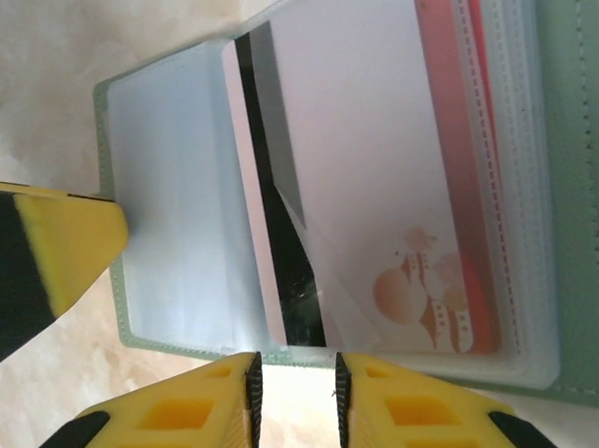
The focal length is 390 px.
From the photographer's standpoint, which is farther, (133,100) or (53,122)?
(53,122)

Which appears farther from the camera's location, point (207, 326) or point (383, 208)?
point (207, 326)

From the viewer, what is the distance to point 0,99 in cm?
18.9

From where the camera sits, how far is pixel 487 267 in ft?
0.264

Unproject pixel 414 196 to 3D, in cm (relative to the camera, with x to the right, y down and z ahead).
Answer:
(2.7, -0.7, 9.1)

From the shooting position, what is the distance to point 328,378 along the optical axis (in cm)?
11.5

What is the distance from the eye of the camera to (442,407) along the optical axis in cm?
6.8

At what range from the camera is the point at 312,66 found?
0.330 feet

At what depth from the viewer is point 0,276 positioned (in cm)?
9.6

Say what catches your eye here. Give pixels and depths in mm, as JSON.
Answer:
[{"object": "red card", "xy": [469, 281], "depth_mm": 81}, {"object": "green cover", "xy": [572, 182], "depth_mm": 86}, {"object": "credit card", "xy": [278, 270], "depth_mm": 108}]

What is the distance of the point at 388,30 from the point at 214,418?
3.57 inches

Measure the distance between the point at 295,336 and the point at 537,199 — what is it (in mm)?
68

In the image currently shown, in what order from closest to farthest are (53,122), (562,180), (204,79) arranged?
1. (562,180)
2. (204,79)
3. (53,122)

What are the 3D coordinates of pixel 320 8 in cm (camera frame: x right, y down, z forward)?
(0.5, -5.3, 9.5)

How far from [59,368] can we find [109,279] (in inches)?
2.38

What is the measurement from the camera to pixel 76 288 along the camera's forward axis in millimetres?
110

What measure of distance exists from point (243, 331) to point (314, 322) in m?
0.031

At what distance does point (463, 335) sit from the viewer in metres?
0.083
